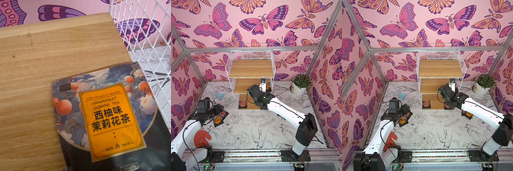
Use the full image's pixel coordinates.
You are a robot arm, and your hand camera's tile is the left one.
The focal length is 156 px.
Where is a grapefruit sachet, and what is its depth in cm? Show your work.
Location: (111, 119)
Opposite edges: (60, 146), (161, 114)
Size in the image = sqrt((161 - 60)**2 + (146 - 114)**2) = 106 px
True size ~ 7.4 cm
Depth = focal length * true size / size in the image = 156 * 7.4 / 106 = 10.9 cm
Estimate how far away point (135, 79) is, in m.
0.129
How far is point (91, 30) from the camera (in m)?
0.180
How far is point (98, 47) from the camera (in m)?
0.163
